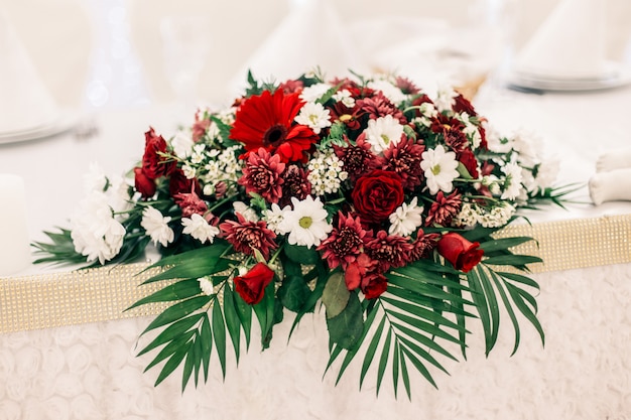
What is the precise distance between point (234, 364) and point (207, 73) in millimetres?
1756

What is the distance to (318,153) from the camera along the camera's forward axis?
87 cm

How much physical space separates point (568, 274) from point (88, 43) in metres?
1.85

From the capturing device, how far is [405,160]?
0.87 metres

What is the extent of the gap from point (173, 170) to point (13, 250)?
231 mm

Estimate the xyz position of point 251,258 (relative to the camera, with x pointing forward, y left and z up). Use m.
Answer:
(0.85, 0.08, -0.06)

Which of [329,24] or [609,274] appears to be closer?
[609,274]

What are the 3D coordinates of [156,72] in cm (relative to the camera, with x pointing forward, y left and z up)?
(256, 58, 50)

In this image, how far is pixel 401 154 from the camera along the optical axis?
2.85 feet

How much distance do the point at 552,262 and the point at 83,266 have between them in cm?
66

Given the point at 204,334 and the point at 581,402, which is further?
the point at 581,402

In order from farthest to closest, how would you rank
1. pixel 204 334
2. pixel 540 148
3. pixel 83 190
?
pixel 83 190 → pixel 540 148 → pixel 204 334

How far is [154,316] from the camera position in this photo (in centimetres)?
94

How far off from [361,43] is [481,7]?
1.36 feet

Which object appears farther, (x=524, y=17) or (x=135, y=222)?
(x=524, y=17)

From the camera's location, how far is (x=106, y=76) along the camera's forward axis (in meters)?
3.18

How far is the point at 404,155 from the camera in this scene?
2.85ft

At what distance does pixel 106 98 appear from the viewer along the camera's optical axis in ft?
10.6

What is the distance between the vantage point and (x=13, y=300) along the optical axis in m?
0.91

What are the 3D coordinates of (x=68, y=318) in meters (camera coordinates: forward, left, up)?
(0.92, 0.32, -0.14)

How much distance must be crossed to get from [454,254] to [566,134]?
832mm

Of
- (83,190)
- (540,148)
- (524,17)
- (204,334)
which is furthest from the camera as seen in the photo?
(524,17)

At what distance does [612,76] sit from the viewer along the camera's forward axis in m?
1.93
